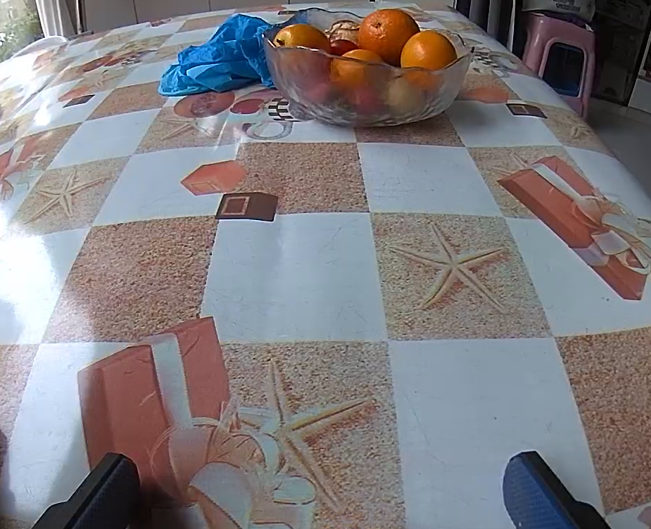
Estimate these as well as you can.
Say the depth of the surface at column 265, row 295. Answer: Roughly 15.3 cm from the viewpoint.
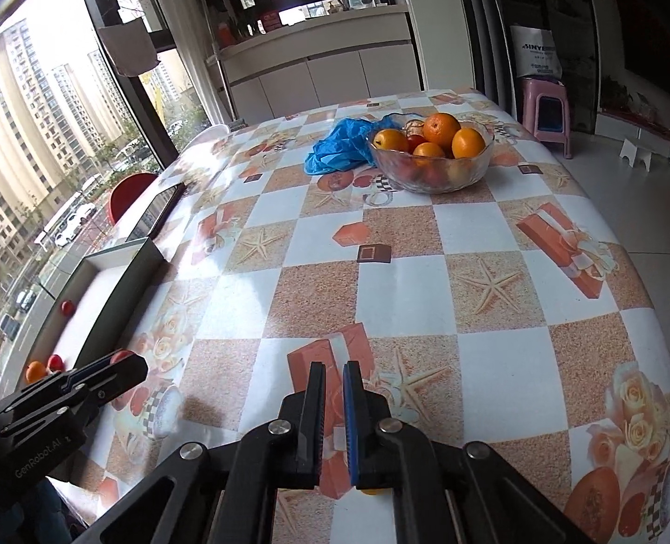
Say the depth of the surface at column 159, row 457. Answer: Roughly 13.9 cm from the viewpoint.
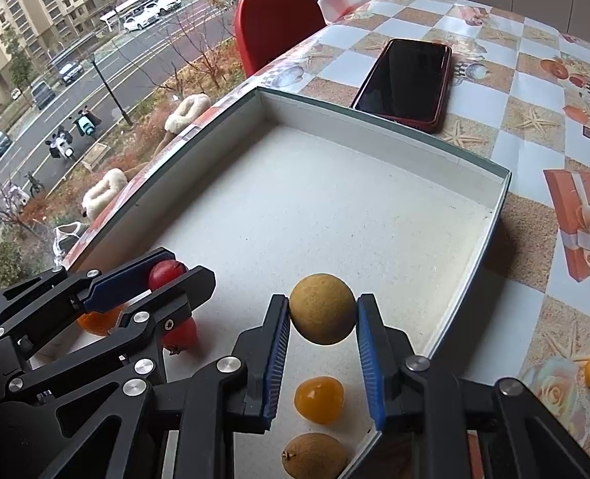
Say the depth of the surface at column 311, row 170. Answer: Roughly 22.5 cm from the viewpoint.
